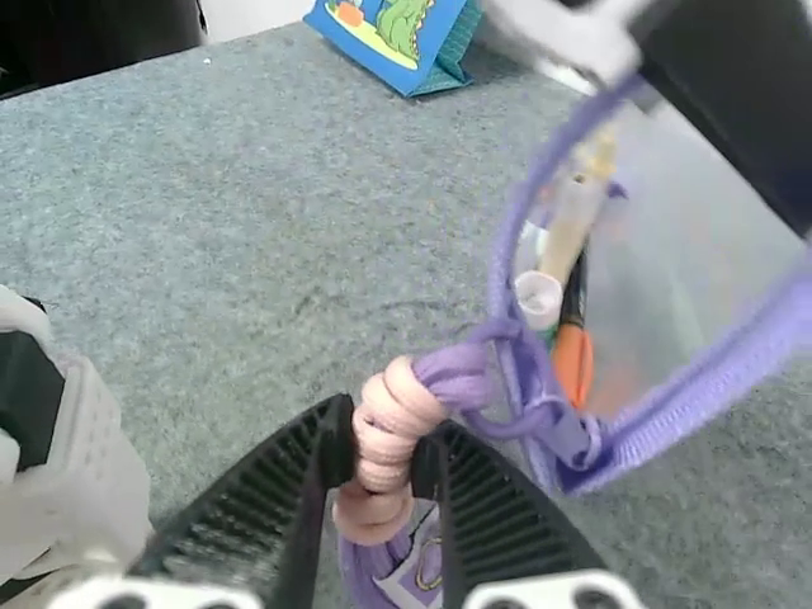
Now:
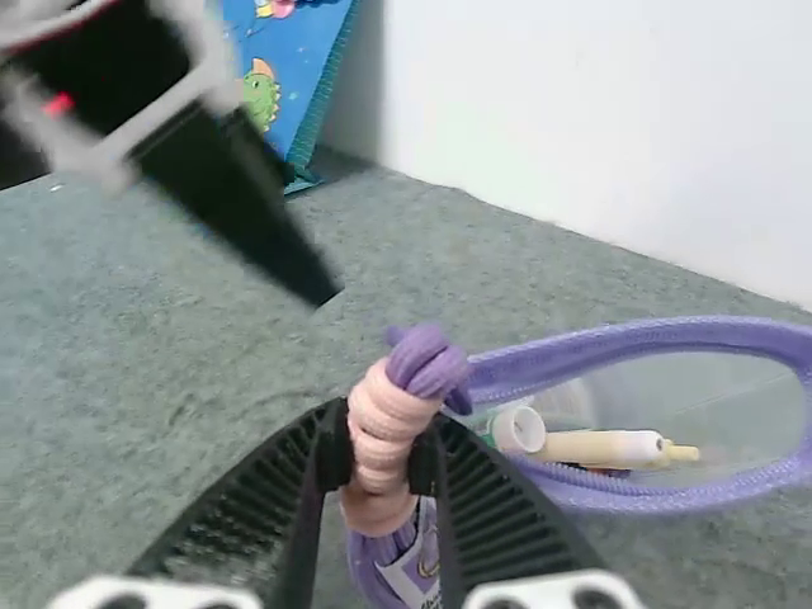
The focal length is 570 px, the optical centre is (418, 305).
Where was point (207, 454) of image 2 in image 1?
[328, 349]
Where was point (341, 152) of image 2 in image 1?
[497, 53]
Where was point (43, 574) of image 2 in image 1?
[170, 430]
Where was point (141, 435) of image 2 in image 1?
[268, 318]
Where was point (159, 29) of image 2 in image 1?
moved
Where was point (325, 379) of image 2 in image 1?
[454, 294]
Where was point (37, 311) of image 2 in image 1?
[183, 181]
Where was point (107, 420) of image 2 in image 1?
[238, 297]
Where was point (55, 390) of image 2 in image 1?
[193, 260]
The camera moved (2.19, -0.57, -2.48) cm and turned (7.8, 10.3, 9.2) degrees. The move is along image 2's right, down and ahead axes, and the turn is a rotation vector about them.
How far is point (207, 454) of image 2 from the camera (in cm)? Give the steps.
Same point in image 1: (328, 349)
Lens distortion: small
Corrected for the turn = (328, 349) rotated by (-7.8, -10.3, -9.2) degrees = (231, 456)
Parallax in x = 231 - 207 = 24 px
Pixels from centre = 231 - 418 = -187 px
Depth = (focal length · move right - pixels from centre · move ahead) / parallax = (570 · 2.19 - (-187) · (-2.48)) / 24 = (1248.3 - 463.76) / 24 = 784.54 / 24 = 32.7 cm
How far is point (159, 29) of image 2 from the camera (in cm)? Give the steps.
Same point in image 1: it moved, so can't triangulate
Depth by eye ≈ 12.4 cm
